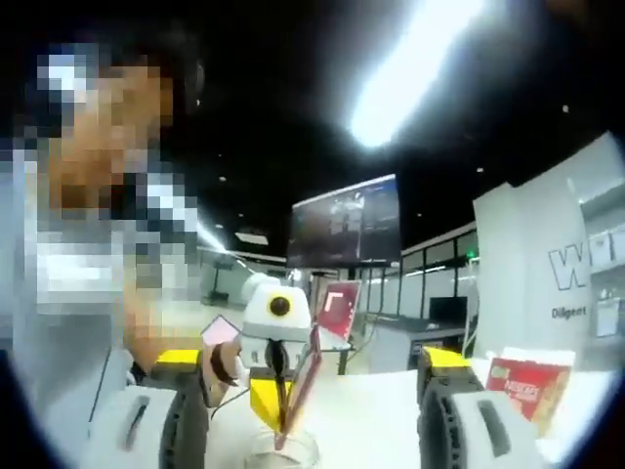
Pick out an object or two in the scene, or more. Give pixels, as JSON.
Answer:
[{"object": "pouch", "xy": [301, 386]}, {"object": "clear cup", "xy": [282, 450]}]

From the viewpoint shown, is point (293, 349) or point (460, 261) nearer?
point (293, 349)

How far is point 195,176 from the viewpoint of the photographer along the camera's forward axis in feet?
8.88

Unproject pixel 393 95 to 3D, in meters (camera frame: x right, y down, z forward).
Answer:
(0.612, -1.222, 1.165)

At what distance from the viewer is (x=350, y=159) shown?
2215 mm

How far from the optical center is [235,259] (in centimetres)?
452.3

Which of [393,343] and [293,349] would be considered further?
[393,343]

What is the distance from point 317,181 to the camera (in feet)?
8.85

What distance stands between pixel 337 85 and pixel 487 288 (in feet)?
9.02

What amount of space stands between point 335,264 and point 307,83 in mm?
1546

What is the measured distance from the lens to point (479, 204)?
2130mm

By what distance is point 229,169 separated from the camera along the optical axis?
8.427ft

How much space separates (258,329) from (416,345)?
7.402 feet

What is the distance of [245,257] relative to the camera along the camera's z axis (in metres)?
4.59

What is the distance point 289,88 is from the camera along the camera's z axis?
53.50 inches

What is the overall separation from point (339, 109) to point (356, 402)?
204.7cm

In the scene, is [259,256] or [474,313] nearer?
[474,313]

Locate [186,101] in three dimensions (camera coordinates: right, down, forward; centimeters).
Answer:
(-130.0, -155.1, 136.6)
